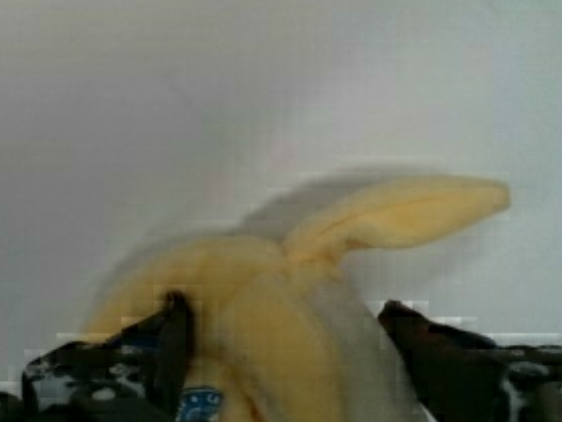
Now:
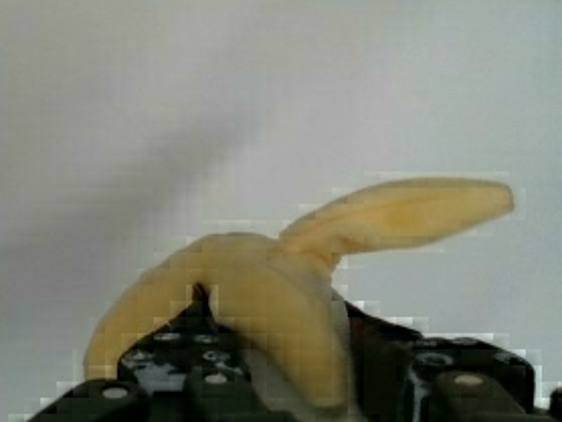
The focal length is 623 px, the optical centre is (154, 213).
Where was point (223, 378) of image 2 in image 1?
on the gripper
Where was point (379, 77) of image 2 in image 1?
out of view
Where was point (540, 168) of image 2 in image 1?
out of view
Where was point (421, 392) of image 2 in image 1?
on the gripper
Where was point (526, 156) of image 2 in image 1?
out of view
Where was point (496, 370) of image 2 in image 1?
on the gripper
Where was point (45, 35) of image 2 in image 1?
out of view
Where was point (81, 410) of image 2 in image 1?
on the gripper
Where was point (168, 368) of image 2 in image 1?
on the gripper
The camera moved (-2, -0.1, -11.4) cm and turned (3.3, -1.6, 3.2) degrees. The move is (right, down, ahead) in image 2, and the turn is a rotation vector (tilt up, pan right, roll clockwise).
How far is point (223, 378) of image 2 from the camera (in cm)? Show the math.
Same point in image 1: it moves with the camera, so can't triangulate
Depth ≈ 11.3 cm
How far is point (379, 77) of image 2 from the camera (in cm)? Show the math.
Same point in image 1: out of view, so can't triangulate
Depth ≈ 28.1 cm
